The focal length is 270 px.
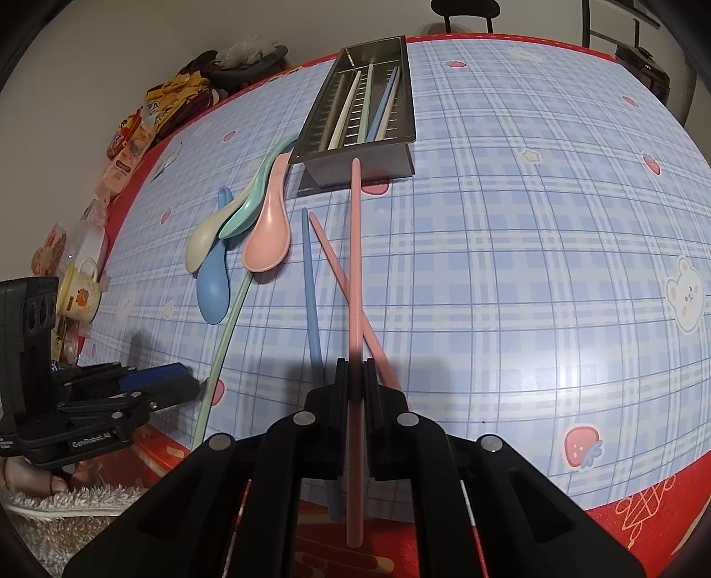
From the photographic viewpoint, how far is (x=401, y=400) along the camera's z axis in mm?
93

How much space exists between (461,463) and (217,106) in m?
0.73

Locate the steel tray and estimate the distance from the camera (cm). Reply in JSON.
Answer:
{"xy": [386, 164], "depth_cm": 18.7}

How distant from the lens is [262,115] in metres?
0.34

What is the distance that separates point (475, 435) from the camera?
0.12 m

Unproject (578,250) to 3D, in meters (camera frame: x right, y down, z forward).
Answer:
(0.148, -0.030, 0.134)

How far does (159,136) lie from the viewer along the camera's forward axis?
614 millimetres

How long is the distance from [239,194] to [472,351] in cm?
27.2

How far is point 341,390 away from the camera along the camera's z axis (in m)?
0.10

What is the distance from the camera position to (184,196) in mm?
326

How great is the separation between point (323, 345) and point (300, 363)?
20 millimetres

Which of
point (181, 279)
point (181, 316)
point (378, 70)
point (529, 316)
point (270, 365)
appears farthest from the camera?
point (378, 70)

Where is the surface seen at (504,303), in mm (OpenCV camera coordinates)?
(88, 4, 143)

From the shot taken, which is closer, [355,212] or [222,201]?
[355,212]

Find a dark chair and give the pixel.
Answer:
(462, 9)

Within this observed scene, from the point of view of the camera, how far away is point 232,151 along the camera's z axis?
1.056 ft

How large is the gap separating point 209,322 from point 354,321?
146 mm

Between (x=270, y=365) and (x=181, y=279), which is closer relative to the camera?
(x=270, y=365)

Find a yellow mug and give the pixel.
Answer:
(80, 293)

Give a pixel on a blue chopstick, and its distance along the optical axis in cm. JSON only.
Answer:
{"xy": [310, 284], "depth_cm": 19.1}

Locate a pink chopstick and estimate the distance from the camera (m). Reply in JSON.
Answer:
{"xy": [354, 248], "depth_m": 0.158}

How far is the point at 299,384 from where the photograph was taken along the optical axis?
168 millimetres
